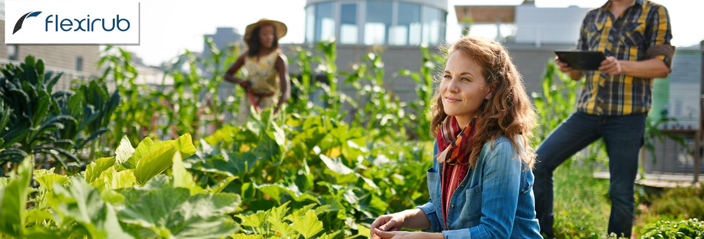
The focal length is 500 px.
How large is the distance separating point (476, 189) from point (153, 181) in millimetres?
854

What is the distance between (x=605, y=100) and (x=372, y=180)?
119 centimetres

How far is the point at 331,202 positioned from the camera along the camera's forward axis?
1.90 meters

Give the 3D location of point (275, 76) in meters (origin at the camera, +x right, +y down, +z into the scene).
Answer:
(-0.65, -0.36, 4.19)

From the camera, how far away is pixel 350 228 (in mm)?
2086

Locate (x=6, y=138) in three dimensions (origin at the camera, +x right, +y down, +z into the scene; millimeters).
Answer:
(-1198, 66, 1721)

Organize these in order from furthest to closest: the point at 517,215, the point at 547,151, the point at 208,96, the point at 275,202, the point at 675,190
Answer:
the point at 208,96, the point at 675,190, the point at 547,151, the point at 275,202, the point at 517,215

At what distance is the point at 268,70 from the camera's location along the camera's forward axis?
415 cm

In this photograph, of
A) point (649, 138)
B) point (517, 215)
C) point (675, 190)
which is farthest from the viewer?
point (649, 138)

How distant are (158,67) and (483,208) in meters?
5.67

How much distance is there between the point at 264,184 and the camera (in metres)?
1.94

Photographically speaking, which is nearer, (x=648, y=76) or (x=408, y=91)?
(x=648, y=76)

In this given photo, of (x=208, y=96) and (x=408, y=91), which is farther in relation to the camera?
(x=408, y=91)

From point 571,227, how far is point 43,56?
8.81 meters

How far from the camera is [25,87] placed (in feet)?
6.09

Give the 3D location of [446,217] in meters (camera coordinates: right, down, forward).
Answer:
(0.28, 0.30, 1.49)

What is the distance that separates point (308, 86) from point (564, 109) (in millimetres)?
2895

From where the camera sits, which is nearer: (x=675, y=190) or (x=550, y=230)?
(x=550, y=230)

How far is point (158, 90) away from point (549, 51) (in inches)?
356

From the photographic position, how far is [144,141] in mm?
1107

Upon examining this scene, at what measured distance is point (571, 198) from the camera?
3.13m

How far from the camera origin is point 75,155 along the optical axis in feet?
6.97

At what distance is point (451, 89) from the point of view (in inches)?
55.1
